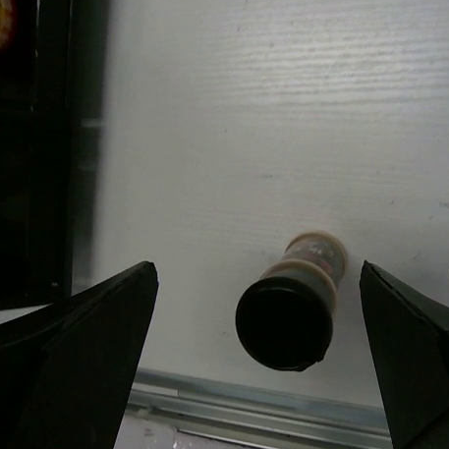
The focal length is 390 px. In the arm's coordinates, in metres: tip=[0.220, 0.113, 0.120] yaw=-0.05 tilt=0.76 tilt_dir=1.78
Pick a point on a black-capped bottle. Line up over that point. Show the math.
Black-capped bottle: pixel (285, 320)
Spot straight below the gripper: (305, 228)
Offset right in the picture ≈ 0.010 m (measured in the arm's xy plane; from this camera angle, the point appears left of the landing spot)
Offset up in the picture ≈ -0.021 m
Picture right, in the arm's axes = (cos(yaw), sin(yaw)) = (cos(-0.05), sin(-0.05)) = (0.999, -0.050)
Picture up, in the arm's axes = (-sin(yaw), cos(yaw)) = (0.050, 0.999)
Move = offset right × picture right + offset up × picture up = 0.010 × (0.999, -0.050) + (-0.021) × (0.050, 0.999) = (0.009, -0.021) m
Target = tip + move = (0.220, 0.113) + (0.009, -0.021) = (0.229, 0.092) m
Length of the move = √(0.009² + (-0.021)²) = 0.023 m
Lined up already (within 0.02 m)? 0.023 ≥ 0.02, so no
